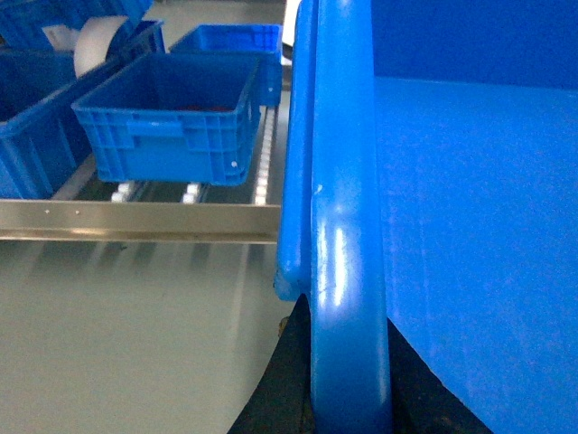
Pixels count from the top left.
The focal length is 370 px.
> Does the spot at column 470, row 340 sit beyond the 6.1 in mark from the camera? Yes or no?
Yes.
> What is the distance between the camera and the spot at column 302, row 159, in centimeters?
9.2 cm or so.
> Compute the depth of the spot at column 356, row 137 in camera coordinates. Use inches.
Looks like 3.5 in.
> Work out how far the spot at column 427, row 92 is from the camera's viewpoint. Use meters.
0.307 m or so.
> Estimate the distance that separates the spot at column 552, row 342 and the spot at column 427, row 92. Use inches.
approx 8.2 in
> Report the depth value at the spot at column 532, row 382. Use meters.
Maybe 0.215 m.
